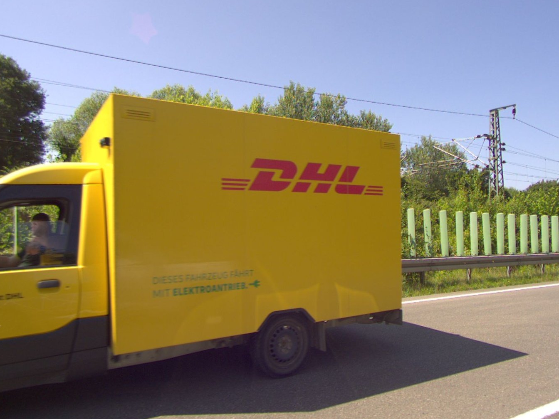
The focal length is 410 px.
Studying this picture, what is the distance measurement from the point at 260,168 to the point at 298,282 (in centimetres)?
115

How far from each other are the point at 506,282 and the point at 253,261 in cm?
948

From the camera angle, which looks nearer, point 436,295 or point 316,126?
point 316,126

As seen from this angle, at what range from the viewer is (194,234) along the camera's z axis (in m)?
3.71

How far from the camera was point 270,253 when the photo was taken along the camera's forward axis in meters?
3.89

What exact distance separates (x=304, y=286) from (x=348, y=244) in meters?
0.71

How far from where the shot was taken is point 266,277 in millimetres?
3850

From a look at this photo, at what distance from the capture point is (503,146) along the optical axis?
3037 centimetres

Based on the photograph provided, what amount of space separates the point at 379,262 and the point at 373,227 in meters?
0.39

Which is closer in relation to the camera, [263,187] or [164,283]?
[164,283]

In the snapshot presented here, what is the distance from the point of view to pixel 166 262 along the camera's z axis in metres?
3.50

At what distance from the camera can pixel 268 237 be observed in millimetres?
3864

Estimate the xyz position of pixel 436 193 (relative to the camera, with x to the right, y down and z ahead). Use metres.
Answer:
(1.96, -0.19, 5.20)

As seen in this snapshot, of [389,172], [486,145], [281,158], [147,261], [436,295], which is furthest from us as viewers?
[486,145]

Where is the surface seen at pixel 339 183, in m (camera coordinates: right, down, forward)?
(0.63, -0.26, 4.37)

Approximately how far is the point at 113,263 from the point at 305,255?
1.81m

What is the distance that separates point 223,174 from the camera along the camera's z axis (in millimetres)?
3695

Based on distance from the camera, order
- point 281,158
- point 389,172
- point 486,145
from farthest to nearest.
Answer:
point 486,145 > point 389,172 > point 281,158

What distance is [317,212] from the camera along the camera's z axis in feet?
13.8

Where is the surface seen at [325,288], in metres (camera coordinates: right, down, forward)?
(0.47, 0.78, 4.23)

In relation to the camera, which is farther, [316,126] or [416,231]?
[416,231]

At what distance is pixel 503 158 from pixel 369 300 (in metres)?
29.9

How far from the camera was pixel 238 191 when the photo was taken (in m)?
3.72
